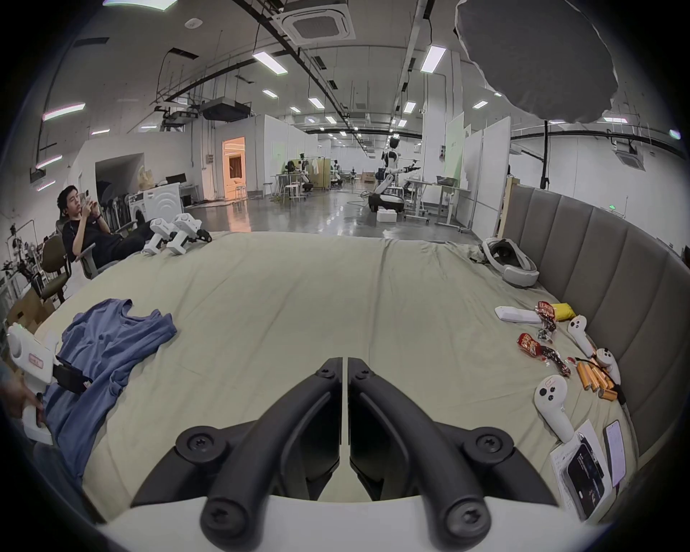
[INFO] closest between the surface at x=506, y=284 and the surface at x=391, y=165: The surface at x=506, y=284
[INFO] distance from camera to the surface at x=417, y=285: 54 cm
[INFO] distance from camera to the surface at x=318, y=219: 356 cm
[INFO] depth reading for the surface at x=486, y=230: 231 cm
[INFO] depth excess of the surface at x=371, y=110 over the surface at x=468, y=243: 321 cm
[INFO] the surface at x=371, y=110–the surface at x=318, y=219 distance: 557 cm
